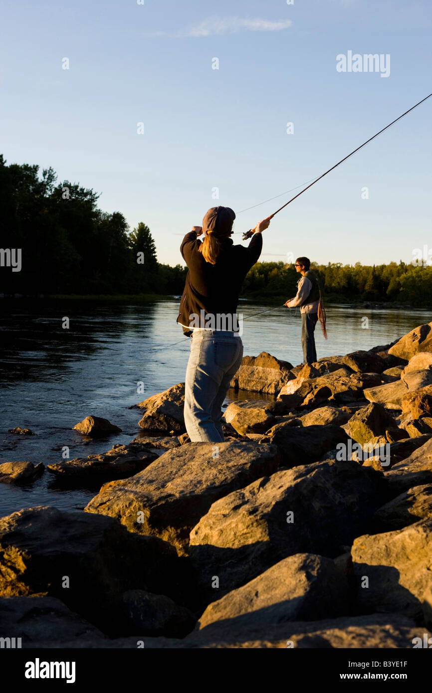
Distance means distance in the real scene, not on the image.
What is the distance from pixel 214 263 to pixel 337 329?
29569mm

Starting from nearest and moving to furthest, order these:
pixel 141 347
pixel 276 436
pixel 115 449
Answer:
pixel 276 436 → pixel 115 449 → pixel 141 347

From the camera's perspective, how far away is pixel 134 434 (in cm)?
909

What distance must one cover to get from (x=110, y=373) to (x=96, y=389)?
2146 millimetres

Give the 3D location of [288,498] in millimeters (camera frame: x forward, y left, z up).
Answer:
(4035, -463, -972)

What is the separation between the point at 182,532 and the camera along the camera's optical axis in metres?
4.55

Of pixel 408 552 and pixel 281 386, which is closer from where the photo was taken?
pixel 408 552

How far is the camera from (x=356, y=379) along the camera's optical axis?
1153 cm

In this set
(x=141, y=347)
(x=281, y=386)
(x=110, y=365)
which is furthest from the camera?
(x=141, y=347)

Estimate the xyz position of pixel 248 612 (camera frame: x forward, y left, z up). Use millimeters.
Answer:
(3078, -156, -1297)

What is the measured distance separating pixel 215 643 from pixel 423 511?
1836 mm

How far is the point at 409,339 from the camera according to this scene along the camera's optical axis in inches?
588

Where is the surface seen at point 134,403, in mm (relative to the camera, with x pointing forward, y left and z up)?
(11555, 1489, -1034)

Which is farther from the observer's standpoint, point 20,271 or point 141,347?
point 20,271

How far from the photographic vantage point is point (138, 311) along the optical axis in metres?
49.1

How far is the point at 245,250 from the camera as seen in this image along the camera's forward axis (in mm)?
4832

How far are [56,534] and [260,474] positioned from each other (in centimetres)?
165

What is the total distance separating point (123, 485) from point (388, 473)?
2.09 m

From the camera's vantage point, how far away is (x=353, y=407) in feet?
33.3

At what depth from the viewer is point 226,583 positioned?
3.86 m

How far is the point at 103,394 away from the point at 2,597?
29.9 ft

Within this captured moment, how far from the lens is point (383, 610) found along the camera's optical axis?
3.22 metres

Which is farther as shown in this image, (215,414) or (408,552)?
(215,414)
